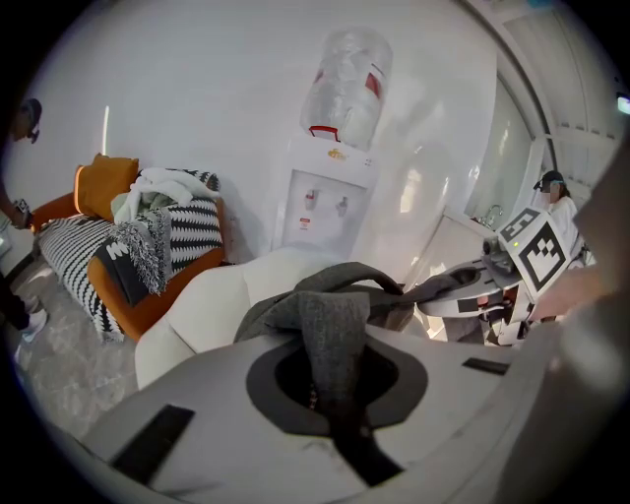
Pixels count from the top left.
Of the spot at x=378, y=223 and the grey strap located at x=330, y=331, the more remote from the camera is the spot at x=378, y=223.
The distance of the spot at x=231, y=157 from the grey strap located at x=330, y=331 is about 0.82 m.
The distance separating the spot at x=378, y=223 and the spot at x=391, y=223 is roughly 0.09 m.
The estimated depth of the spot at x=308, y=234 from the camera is 0.52 m.
